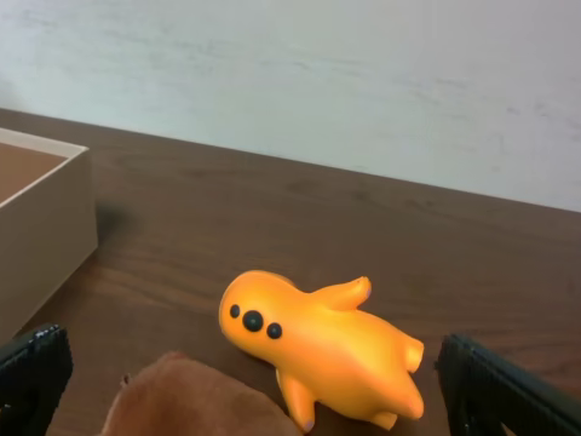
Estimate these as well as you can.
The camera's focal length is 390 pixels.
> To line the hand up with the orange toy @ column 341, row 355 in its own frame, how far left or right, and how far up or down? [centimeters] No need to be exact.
Right by 5 cm; down by 10 cm
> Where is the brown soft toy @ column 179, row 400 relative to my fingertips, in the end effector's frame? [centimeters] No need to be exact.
Left by 4 cm; down by 9 cm; forward by 7 cm
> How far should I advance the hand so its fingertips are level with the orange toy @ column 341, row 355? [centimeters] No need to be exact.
11 cm
